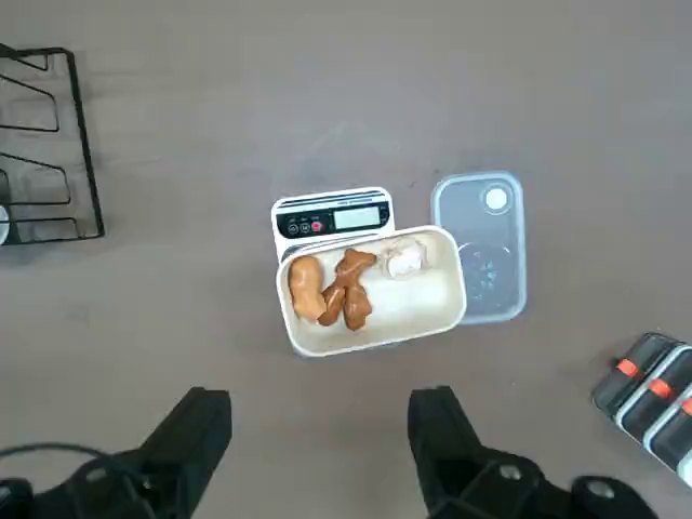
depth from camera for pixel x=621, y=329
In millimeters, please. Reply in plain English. Pixel x=621, y=329 is at a depth of 554 mm.
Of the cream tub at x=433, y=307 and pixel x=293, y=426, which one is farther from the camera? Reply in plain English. Of pixel x=293, y=426 and the cream tub at x=433, y=307, the one sitting further away is pixel x=293, y=426.
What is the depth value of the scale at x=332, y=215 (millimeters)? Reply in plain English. The scale at x=332, y=215 appears at a camera distance of 515 mm.
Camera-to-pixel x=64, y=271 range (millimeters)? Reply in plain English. Seen from the camera, pixel x=64, y=271 lies at a depth of 545 mm.
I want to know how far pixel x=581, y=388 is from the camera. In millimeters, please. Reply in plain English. The estimated depth of pixel x=581, y=388 from the camera is 568 mm.
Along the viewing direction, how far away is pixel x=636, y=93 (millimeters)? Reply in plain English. The camera sees pixel x=636, y=93 at a depth of 508 mm.
